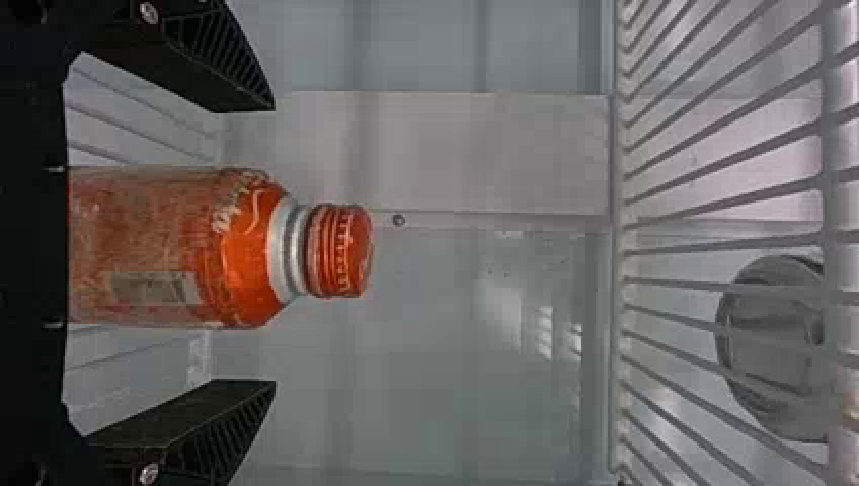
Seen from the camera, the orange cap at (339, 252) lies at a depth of 15.8 centimeters.
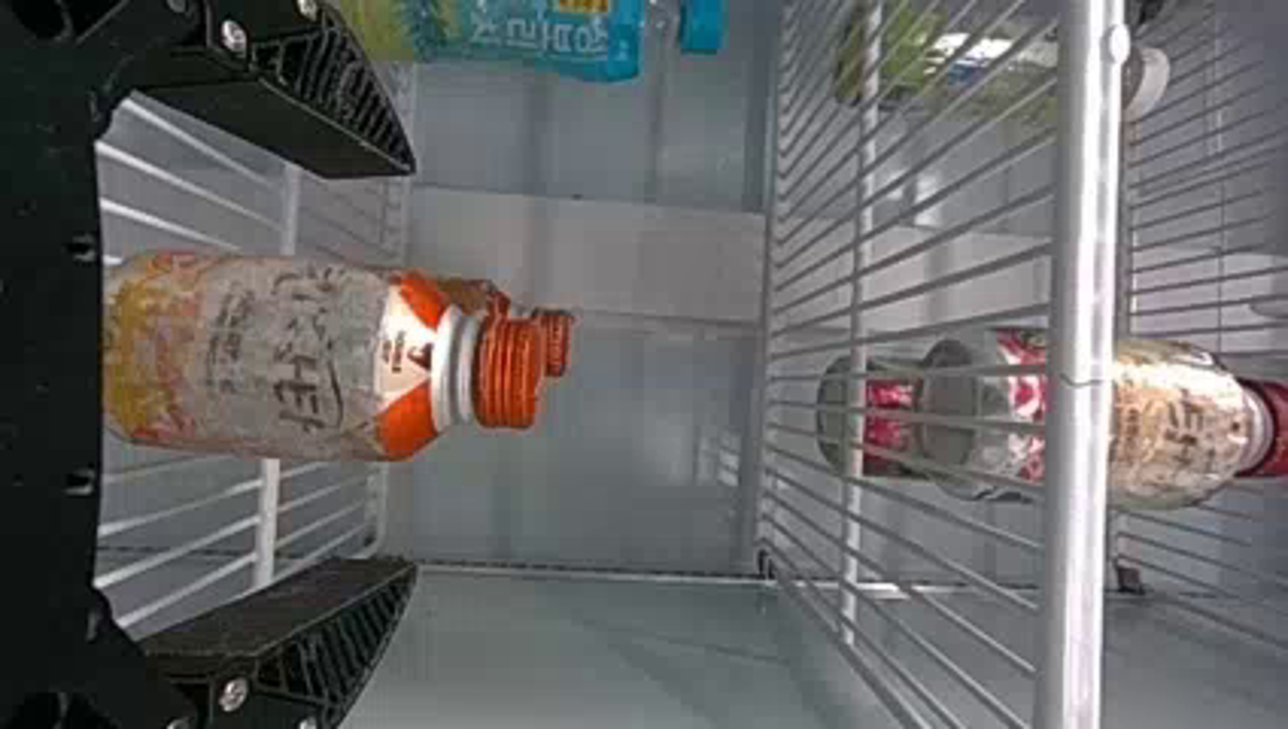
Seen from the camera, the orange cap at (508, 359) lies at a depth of 21.7 centimeters.
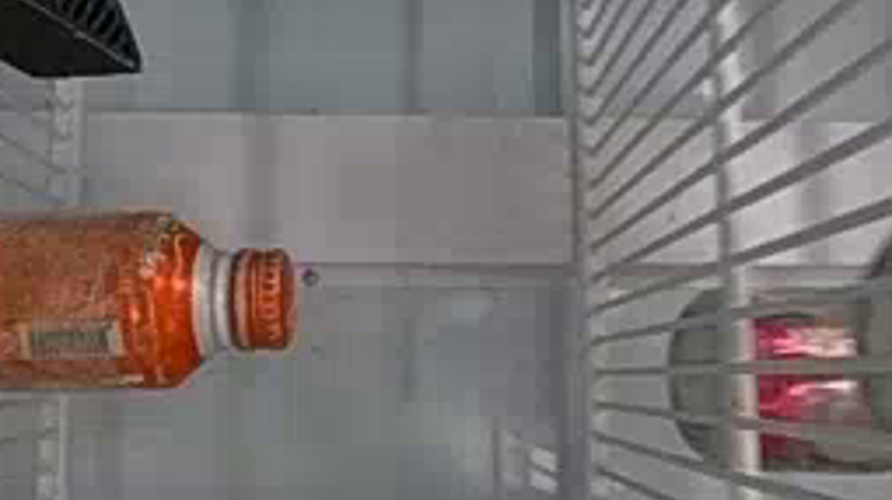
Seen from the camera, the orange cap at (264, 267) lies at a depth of 26.3 centimeters.
